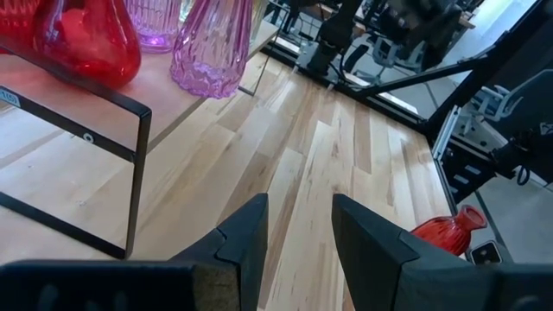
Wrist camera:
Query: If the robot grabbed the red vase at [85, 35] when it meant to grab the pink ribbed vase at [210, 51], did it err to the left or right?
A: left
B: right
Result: A
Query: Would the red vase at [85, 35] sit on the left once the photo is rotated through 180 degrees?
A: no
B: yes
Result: A
